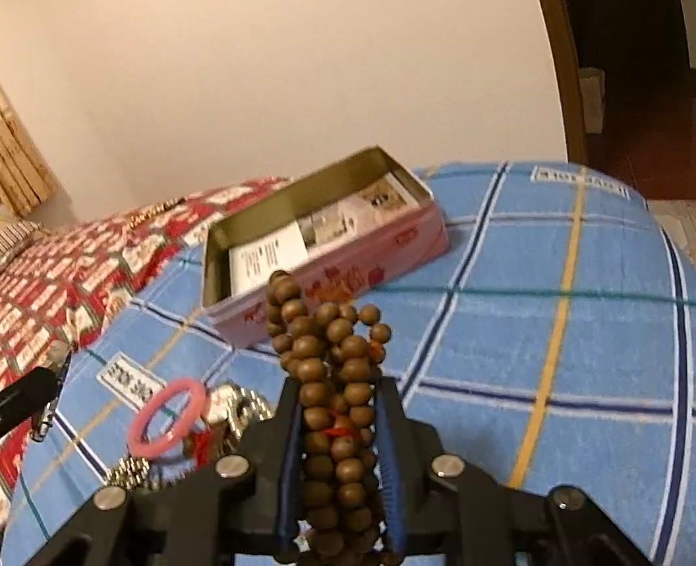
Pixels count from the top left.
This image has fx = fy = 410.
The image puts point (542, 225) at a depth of 0.3 m.
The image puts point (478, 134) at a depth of 1.3 m.
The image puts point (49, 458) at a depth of 0.3 m.
